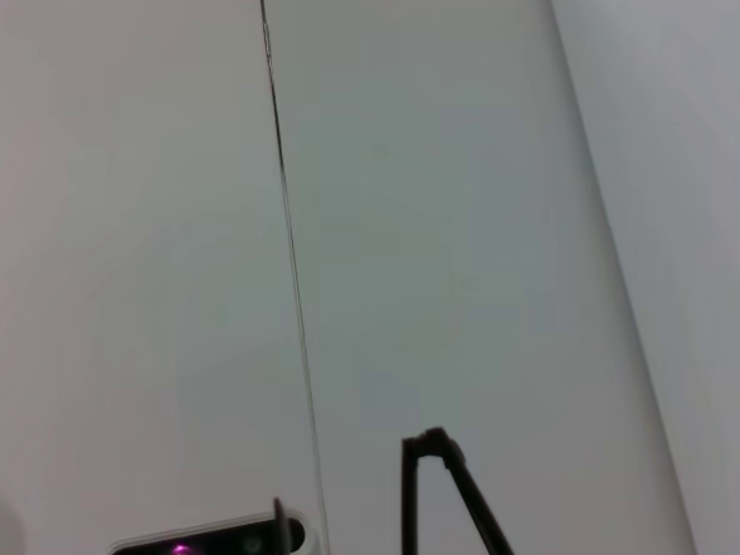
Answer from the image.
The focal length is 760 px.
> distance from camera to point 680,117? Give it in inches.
roughly 28 inches
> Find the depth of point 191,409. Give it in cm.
roughly 72 centimetres
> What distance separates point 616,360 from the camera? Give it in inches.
roughly 31 inches
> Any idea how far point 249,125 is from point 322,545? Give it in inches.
roughly 17 inches
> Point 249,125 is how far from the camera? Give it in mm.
roughly 819 millimetres
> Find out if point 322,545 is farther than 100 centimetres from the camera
no
